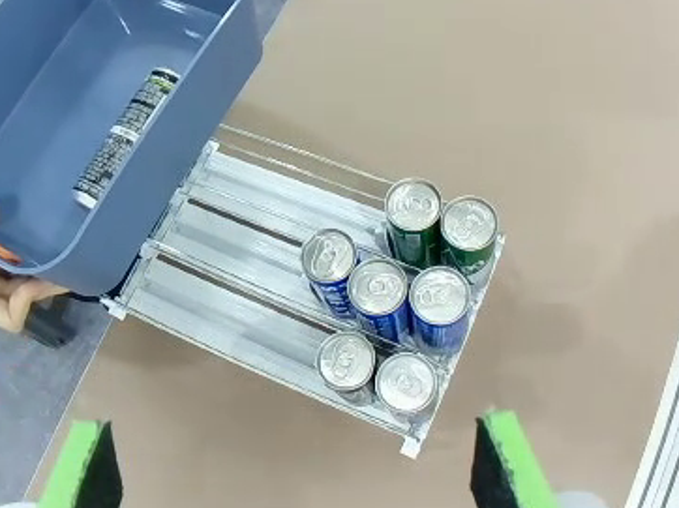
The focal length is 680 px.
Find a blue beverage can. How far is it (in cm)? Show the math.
Pixel: (379, 280)
Edge pixels: (351, 302), (406, 300)
Apparent size = sqrt((406 - 351)**2 + (302 - 300)**2) = 55 px
Actual size ~ 4.6 cm
Depth = focal length * actual size / apparent size = 680 * 4.6 / 55 = 56.9 cm
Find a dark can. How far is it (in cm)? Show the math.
Pixel: (329, 252)
Edge pixels: (305, 270), (350, 274)
Apparent size = sqrt((350 - 305)**2 + (274 - 270)**2) = 45 px
Actual size ~ 4.0 cm
Depth = focal length * actual size / apparent size = 680 * 4.0 / 45 = 60.4 cm
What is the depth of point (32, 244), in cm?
52.0
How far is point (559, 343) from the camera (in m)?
0.656
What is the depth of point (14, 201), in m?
0.538
